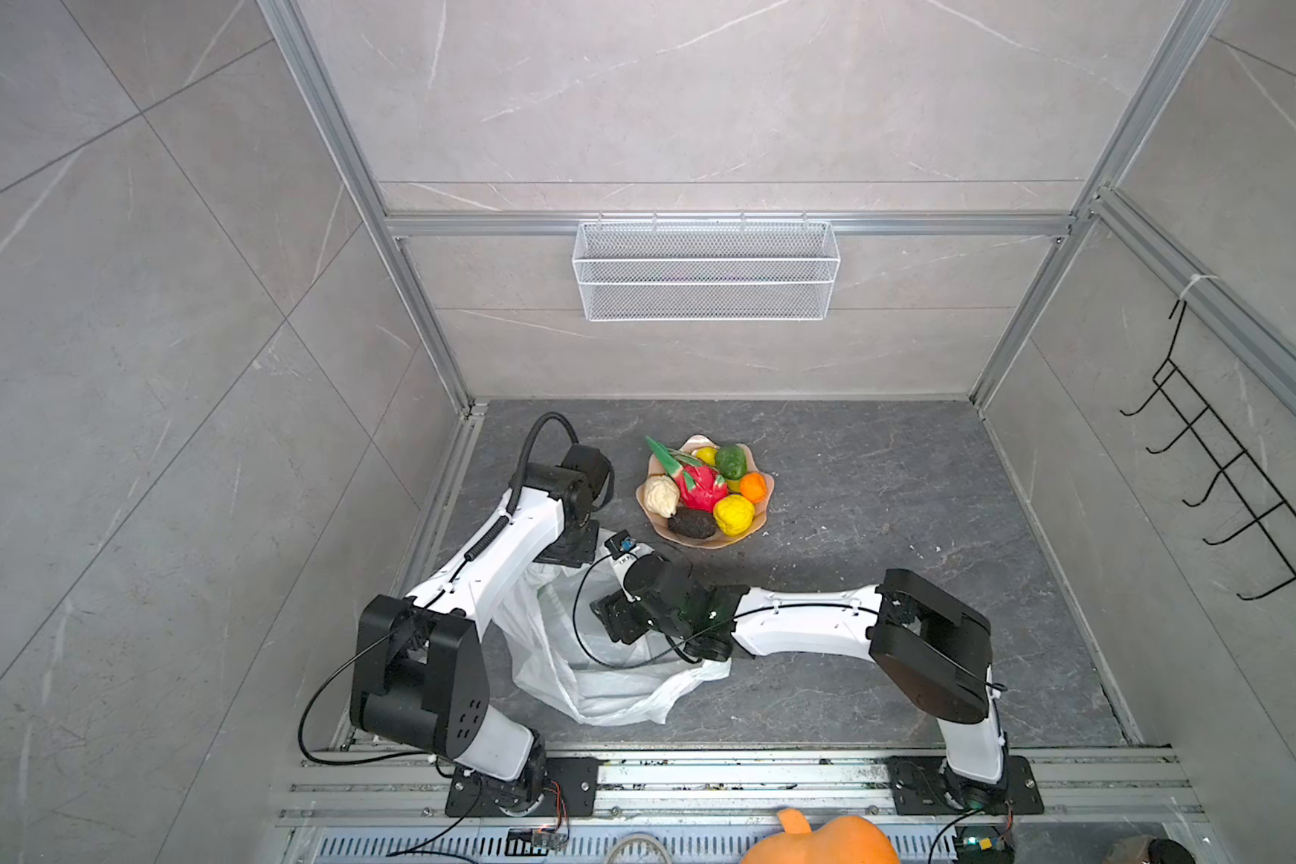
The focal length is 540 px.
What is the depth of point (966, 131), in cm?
83.9
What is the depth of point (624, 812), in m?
0.74
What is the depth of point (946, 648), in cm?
50.4
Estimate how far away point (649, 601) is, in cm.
65.7
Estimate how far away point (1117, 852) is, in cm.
69.4
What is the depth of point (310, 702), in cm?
39.3
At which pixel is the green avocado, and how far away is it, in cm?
(732, 457), 98.8 cm
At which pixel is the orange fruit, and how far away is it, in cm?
(754, 485), 97.1 cm
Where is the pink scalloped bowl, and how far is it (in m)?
(701, 441), 1.067 m
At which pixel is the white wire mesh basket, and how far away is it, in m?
(620, 279), 0.952 m
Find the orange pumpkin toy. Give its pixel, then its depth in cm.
(839, 839), 65.1 cm
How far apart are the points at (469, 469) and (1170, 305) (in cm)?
120.2
